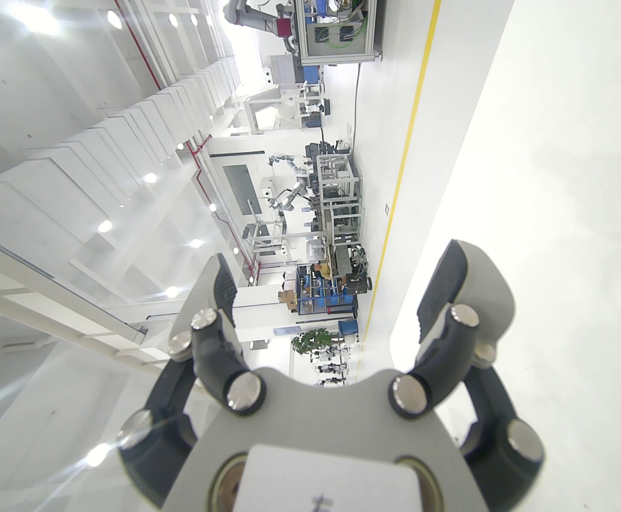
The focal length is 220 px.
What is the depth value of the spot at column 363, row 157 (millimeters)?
3764 mm
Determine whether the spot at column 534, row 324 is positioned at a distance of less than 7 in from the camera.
no
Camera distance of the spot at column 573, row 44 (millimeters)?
179 mm
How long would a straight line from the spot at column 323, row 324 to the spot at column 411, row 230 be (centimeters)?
458 cm
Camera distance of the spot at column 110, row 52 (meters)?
3.81 m
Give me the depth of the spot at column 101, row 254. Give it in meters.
3.71 m
